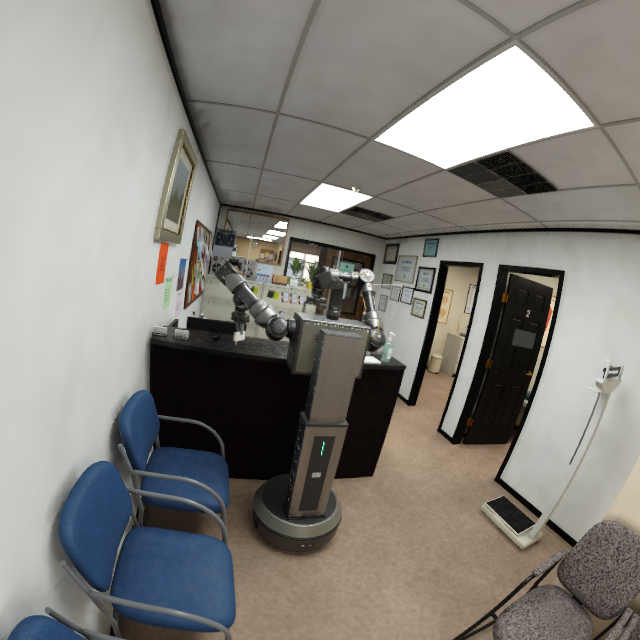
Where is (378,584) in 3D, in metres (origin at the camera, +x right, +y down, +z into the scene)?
(0.329, 1.488, 1.184)

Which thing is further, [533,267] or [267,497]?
[533,267]

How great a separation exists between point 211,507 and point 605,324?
2.816m

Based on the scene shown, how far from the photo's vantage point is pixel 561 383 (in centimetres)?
183.8

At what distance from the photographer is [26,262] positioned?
0.432m

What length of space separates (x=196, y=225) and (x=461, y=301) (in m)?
5.465

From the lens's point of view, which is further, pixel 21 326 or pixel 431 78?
pixel 431 78

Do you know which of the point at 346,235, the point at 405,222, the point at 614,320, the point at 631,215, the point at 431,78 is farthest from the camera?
the point at 346,235

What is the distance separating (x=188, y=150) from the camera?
5.115 ft

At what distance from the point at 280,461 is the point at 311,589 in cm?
100.3

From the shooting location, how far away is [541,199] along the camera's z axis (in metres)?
1.591

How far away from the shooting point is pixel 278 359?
69.53 inches

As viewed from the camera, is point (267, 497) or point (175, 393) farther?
point (175, 393)

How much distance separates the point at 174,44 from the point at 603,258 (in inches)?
117.43

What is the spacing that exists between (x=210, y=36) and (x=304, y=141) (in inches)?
42.70

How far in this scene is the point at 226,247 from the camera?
14.848 ft

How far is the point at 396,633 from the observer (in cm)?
84.4

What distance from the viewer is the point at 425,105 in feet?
3.410

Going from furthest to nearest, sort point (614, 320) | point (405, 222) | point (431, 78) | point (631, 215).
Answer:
point (405, 222) > point (614, 320) > point (631, 215) > point (431, 78)

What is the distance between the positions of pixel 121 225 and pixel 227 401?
1262mm

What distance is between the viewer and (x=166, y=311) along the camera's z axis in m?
2.045

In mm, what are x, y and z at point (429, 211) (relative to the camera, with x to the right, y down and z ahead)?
(1152, -1141, 2845)

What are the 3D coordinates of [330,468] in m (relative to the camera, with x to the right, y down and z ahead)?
(0.053, 0.752, 1.379)
